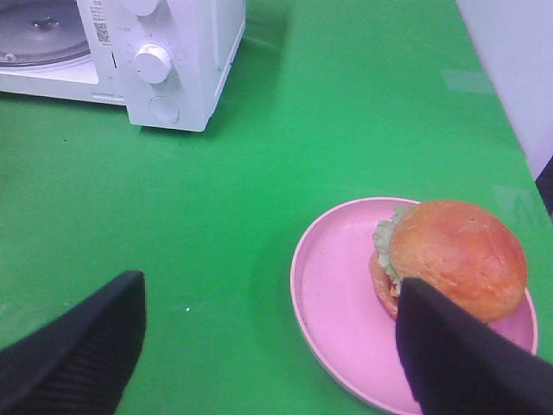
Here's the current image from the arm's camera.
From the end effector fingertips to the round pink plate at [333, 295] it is 27.7cm.
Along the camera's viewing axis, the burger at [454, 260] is 31.2cm out.
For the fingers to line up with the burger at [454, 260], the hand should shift 13.1cm to the right.
